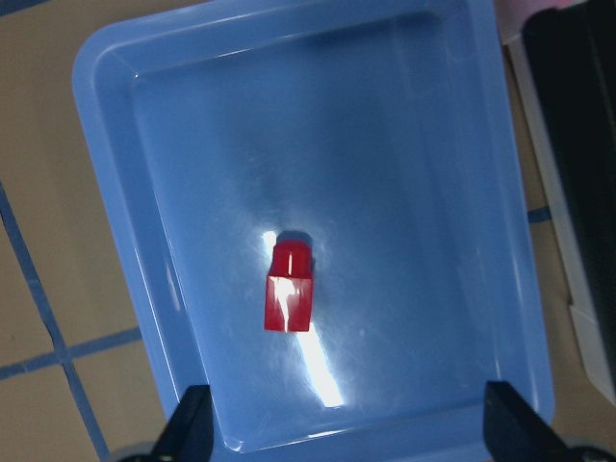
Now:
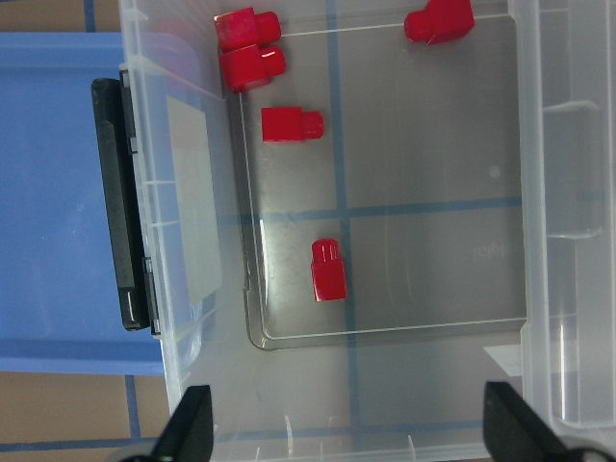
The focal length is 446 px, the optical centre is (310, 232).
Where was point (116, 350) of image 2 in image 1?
[415, 429]
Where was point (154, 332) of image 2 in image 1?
out of view
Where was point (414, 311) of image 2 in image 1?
out of view
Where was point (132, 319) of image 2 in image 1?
out of view
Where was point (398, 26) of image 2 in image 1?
out of view
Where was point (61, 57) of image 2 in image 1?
[261, 33]
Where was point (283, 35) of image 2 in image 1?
out of view
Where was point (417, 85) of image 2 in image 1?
out of view
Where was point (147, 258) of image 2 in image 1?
out of view
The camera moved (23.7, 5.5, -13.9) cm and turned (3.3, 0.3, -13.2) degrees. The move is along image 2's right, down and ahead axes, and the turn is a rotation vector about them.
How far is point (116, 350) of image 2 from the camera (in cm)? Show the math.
In image 1: (415, 429)
Lens distortion: small
Without the rotation = (415, 429) rotated by (-3.3, -0.3, 13.2) degrees = (364, 479)
Parallax in x = 364 - 116 = 248 px
Pixels from centre = 364 - 310 = 54 px
Depth = (focal length * move right - pixels from centre * move ahead) / parallax = (446 * 23.7 - 54 * (-13.9)) / 248 = (10570.2 - (-750.6)) / 248 = 11320.8 / 248 = 45.6 cm
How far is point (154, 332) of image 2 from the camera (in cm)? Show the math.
In image 1: out of view, so can't triangulate
Depth by eye: about 30.3 cm
